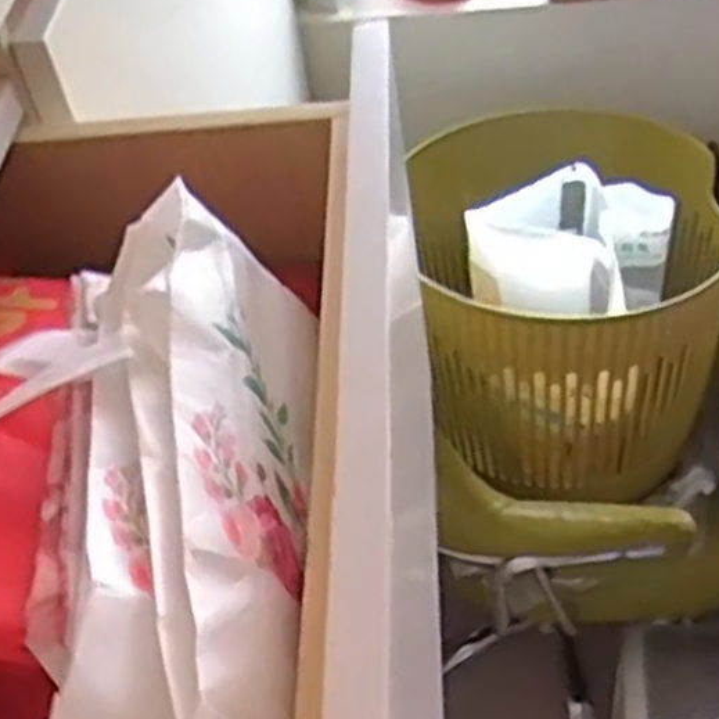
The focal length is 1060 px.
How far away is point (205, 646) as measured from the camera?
0.855 ft

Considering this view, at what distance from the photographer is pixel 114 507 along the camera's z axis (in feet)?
1.00

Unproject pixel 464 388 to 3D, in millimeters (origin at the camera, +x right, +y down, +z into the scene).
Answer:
(108, 30, 1078)

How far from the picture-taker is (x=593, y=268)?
1.04 metres

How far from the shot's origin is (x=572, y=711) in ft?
4.52

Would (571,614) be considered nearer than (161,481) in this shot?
No

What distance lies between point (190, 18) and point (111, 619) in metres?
1.01

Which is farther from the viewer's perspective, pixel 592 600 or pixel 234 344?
pixel 592 600

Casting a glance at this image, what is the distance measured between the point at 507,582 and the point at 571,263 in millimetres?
342

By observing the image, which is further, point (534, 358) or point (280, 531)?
point (534, 358)

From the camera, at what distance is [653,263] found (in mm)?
1096

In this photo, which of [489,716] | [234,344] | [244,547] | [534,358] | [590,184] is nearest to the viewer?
[244,547]

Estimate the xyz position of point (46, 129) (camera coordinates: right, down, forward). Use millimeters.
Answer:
(-138, -101, 506)

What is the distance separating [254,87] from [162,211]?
0.87m

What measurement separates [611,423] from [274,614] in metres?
0.82

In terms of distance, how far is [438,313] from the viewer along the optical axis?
101.7 cm

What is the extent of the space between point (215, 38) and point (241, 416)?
933 mm

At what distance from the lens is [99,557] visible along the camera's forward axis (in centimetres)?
28.7

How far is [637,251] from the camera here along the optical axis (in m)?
1.10

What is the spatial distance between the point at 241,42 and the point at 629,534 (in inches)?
26.05

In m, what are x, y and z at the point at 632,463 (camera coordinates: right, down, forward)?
(0.299, 0.113, 1.133)

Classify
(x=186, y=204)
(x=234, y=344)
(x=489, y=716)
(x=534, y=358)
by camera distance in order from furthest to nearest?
(x=489, y=716)
(x=534, y=358)
(x=186, y=204)
(x=234, y=344)

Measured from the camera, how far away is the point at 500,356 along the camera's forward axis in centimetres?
101.3
